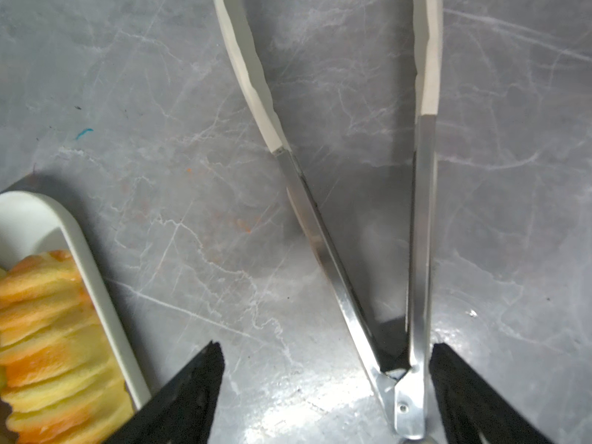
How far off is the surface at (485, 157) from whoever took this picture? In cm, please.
11.3 cm

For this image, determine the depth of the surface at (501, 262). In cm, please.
11.4 cm

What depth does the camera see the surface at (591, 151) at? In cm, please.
10.1 cm

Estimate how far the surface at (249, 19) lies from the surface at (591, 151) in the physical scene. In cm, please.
18.5 cm

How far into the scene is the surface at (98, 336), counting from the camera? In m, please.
0.156 m

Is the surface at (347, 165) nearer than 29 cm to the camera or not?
yes

